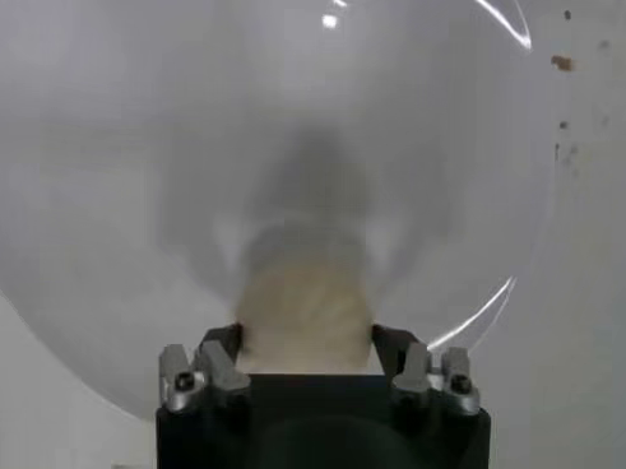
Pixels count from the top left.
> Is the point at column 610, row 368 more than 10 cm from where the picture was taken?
yes
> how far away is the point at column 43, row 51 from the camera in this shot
20.6 cm
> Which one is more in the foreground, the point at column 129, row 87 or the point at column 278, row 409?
the point at column 278, row 409
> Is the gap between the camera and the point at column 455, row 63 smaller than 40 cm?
yes
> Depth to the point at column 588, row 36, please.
27.2 cm
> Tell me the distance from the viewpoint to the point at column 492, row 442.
27.4 cm
